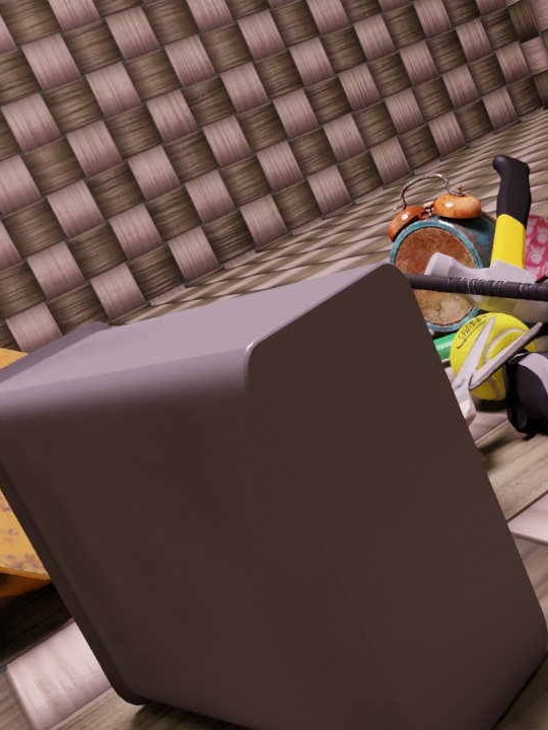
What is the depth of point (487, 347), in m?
0.67
